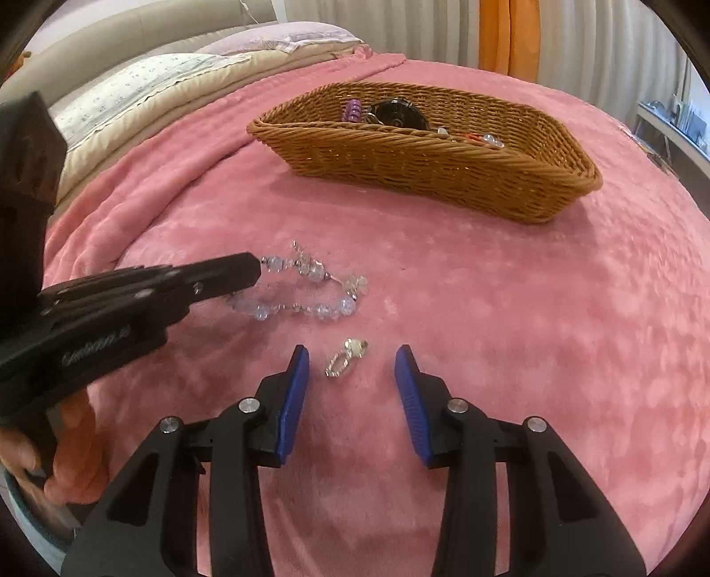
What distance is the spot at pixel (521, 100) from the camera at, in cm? The spot at pixel (521, 100) sits about 45.8 centimetres away.
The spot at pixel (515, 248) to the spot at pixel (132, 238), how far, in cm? ~33.3 centimetres
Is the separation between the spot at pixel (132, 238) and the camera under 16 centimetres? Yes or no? no
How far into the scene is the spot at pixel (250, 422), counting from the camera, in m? 0.067 metres.
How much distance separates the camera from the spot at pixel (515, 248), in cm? Somewhere near 16.0 centimetres.
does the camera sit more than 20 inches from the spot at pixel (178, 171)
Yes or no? no
